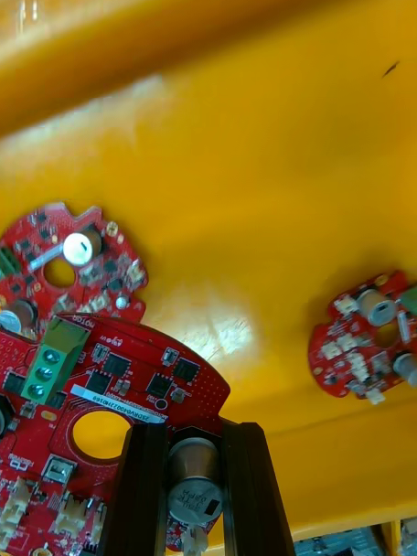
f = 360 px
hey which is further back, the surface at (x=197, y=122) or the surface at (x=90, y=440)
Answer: The surface at (x=90, y=440) sits farther back.
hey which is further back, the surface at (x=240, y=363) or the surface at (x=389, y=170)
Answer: The surface at (x=240, y=363) sits farther back.
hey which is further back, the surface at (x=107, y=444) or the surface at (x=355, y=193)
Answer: The surface at (x=107, y=444) sits farther back.
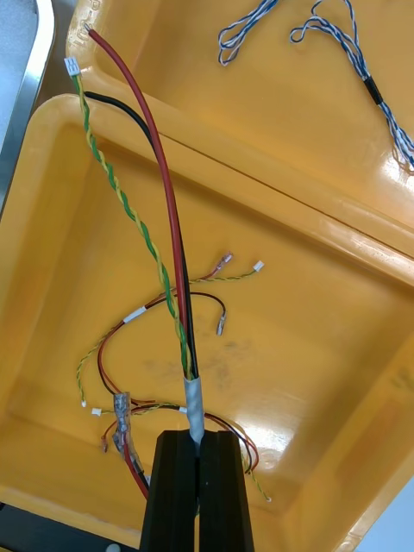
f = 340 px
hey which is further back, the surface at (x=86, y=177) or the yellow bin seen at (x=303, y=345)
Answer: The yellow bin seen at (x=303, y=345) sits farther back.
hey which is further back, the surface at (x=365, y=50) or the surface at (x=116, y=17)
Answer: The surface at (x=365, y=50) sits farther back.
